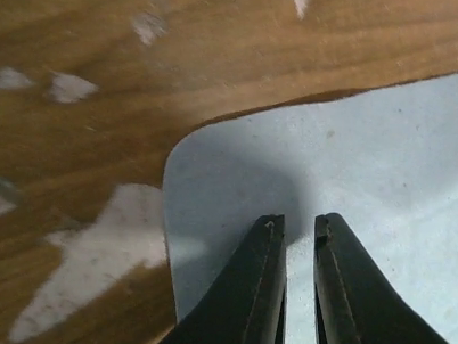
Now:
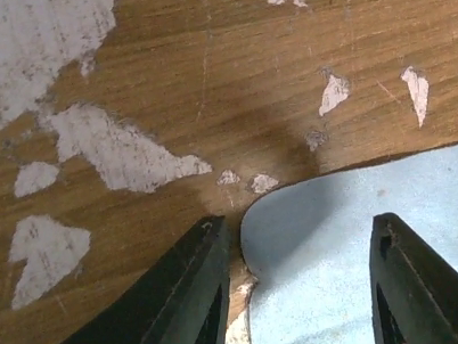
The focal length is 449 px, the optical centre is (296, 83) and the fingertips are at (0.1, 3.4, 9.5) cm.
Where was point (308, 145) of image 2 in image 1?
[137, 34]
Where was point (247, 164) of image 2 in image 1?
[42, 59]
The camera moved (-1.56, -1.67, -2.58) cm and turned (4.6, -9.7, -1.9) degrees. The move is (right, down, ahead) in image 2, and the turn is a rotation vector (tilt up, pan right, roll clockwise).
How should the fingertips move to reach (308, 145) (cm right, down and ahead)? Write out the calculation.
Same point in image 1: (137, 34)
Lens distortion: small
Corrected for the turn = (137, 34) rotated by (-4.6, 9.7, 1.9) degrees = (220, 68)
Parallax in x = 220 - 308 = -88 px
Pixels from centre = 220 - 296 = -76 px
Depth = (focal length * move right - pixels from centre * move ahead) / parallax = (449 * (-1.56) - (-76) * (-2.58)) / (-88) = (-700.44 - 196.08) / (-88) = -896.52 / (-88) = 10.2 cm
Right of the camera = (x - centre x) * depth / focal length = (308 - 296) * 10.2 / 449 = 0.3 cm
Down from the camera = (y - centre y) * depth / focal length = (145 - 83) * 10.2 / 449 = 1.4 cm
From the fingertips = (right, down, depth) - fingertips = (0.3, 1.4, 10.2) - (0.1, 3.4, 9.5) = (0.2, -2.0, 0.7) cm
Between the fingers? maybe
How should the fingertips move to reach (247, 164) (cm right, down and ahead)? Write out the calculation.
Same point in image 1: (42, 59)
Lens distortion: small
Corrected for the turn = (42, 59) rotated by (-4.6, 9.7, 1.9) degrees = (135, 89)
Parallax in x = 135 - 247 = -112 px
Pixels from centre = 135 - 296 = -161 px
Depth = (focal length * move right - pixels from centre * move ahead) / parallax = (449 * (-1.56) - (-161) * (-2.58)) / (-112) = (-700.44 - 415.38) / (-112) = -1115.82 / (-112) = 10.0 cm
Right of the camera = (x - centre x) * depth / focal length = (247 - 296) * 10.0 / 449 = -1.1 cm
Down from the camera = (y - centre y) * depth / focal length = (164 - 83) * 10.0 / 449 = 1.8 cm
From the fingertips = (right, down, depth) - fingertips = (-1.1, 1.8, 10.0) - (0.1, 3.4, 9.5) = (-1.2, -1.6, 0.5) cm
Between the fingers? maybe
